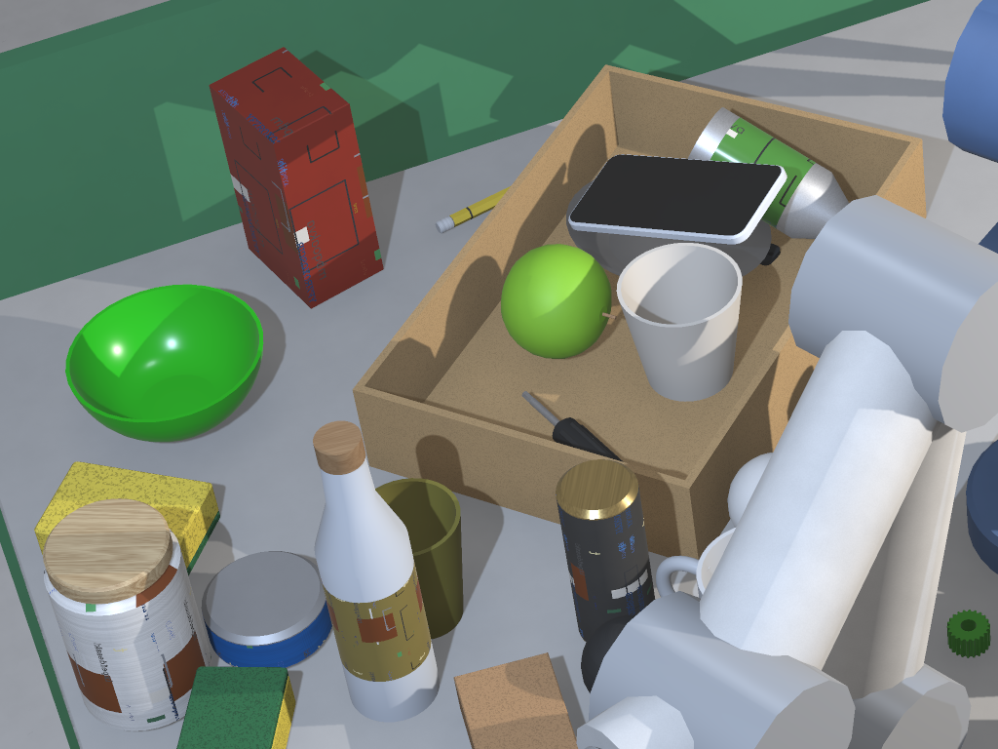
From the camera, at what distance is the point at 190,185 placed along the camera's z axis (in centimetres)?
257.0

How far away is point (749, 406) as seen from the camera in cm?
220.3

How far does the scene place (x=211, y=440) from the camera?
2.348 meters

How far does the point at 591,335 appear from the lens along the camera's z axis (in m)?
2.323

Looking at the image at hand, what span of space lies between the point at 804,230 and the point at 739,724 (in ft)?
2.427

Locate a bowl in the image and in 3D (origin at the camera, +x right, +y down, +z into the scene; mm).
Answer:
(167, 362), at (-244, -9, 2403)

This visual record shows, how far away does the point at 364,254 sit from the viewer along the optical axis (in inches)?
95.98

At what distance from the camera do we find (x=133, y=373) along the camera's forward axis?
2.395 meters

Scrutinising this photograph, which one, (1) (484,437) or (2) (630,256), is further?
(2) (630,256)

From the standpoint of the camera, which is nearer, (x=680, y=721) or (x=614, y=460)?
(x=680, y=721)

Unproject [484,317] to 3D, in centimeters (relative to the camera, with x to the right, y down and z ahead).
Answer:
(-1.0, -4.2, 239.5)

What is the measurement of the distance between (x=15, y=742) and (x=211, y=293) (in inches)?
45.40

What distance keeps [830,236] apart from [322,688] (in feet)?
1.783

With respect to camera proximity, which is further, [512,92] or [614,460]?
[512,92]

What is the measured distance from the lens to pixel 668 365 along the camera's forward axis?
7.476ft

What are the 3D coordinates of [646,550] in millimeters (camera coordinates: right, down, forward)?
(95, 113, 2109)

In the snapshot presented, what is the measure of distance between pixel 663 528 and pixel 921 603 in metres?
0.330

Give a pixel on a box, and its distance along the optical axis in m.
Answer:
(297, 176), 2.357 m

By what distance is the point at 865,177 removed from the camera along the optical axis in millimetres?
2417
